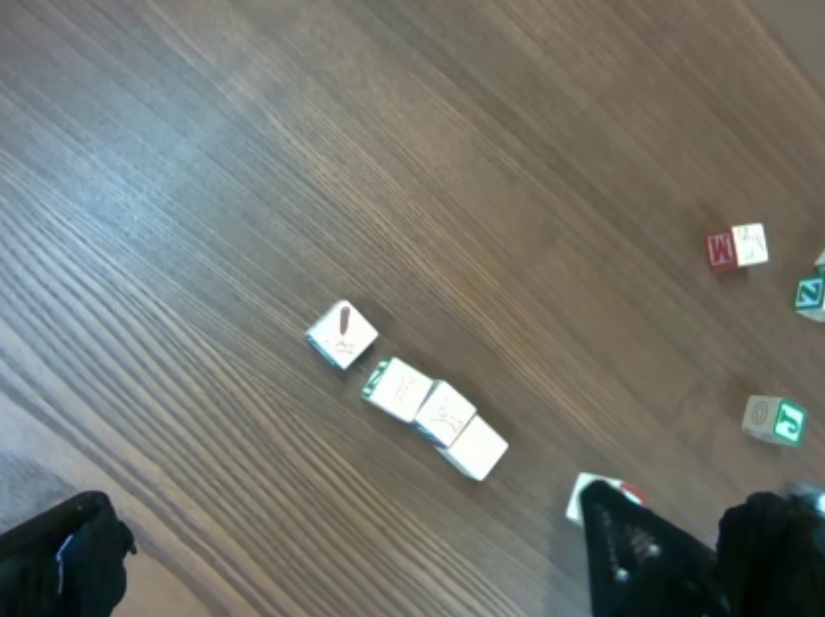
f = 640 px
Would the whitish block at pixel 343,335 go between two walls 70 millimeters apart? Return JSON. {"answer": true}
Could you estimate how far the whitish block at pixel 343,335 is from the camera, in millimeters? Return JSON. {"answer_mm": 382}
